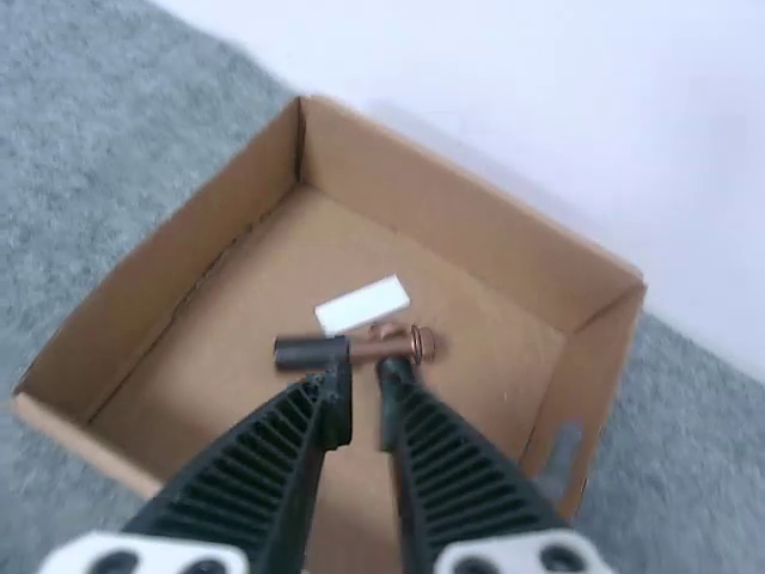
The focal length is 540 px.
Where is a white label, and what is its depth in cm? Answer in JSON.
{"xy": [361, 305], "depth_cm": 28.5}
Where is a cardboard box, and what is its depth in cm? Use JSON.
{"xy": [169, 300], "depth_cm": 25.1}
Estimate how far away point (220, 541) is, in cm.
7.8
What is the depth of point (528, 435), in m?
0.276
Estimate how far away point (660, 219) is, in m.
0.287
